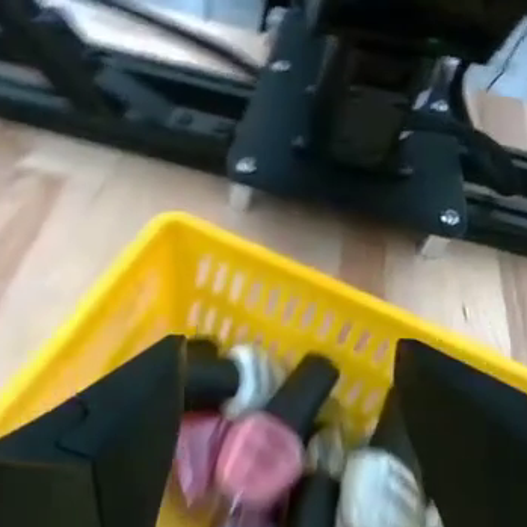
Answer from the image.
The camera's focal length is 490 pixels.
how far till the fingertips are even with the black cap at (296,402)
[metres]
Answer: That'd be 0.040 metres.
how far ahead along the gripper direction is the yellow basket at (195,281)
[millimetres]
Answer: The yellow basket at (195,281): 79 millimetres.
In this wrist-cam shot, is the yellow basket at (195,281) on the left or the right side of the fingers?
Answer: Looks like left.
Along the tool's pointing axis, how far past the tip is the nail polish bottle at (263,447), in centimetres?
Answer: I'd say 2.6 centimetres.
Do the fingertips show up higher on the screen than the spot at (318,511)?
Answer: Yes.
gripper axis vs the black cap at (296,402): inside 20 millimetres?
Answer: No
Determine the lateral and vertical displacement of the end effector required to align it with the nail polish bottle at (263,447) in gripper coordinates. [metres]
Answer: It's 0.005 metres left and 0.047 metres down in the gripper's frame.
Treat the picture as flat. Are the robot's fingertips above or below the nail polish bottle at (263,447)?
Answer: In the picture, the robot's fingertips are above the nail polish bottle at (263,447).
